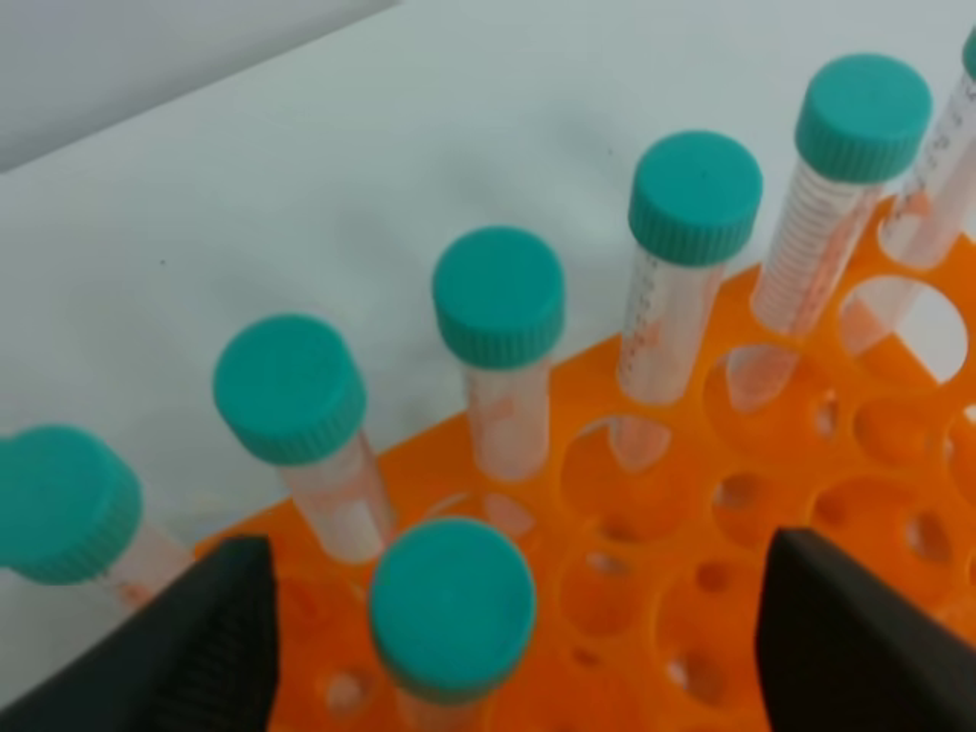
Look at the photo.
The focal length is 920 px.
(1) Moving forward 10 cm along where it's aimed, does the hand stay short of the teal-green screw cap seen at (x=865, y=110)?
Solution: No
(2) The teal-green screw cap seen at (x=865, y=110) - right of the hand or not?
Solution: Yes
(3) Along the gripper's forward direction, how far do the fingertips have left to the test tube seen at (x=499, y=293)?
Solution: The test tube seen at (x=499, y=293) is 36 mm ahead.
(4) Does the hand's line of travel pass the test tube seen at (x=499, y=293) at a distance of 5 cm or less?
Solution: Yes
